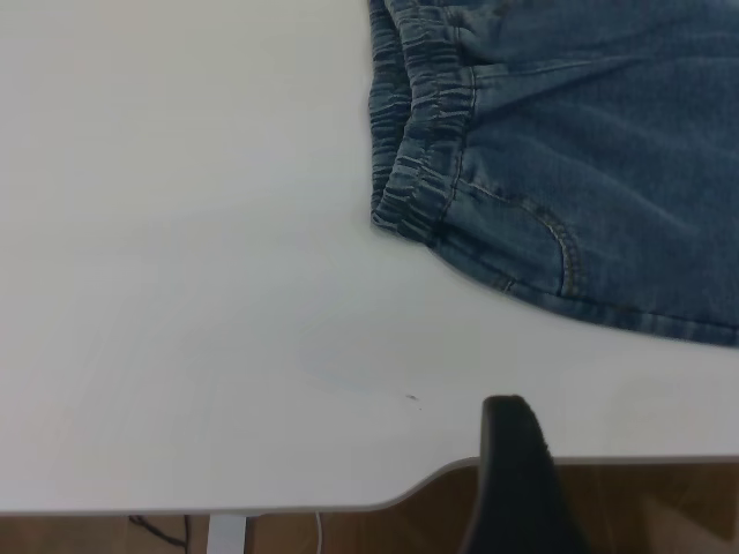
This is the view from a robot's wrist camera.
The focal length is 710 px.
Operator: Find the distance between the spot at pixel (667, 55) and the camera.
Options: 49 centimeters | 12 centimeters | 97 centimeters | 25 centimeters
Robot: 49 centimeters
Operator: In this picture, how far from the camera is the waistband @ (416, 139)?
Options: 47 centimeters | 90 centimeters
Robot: 47 centimeters
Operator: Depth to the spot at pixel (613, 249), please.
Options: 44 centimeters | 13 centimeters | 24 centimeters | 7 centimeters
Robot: 44 centimeters
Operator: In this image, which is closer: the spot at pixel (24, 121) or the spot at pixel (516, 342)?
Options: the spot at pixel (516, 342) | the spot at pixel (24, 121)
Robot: the spot at pixel (516, 342)
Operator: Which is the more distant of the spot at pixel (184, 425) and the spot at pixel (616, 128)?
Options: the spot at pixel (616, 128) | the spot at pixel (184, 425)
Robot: the spot at pixel (616, 128)
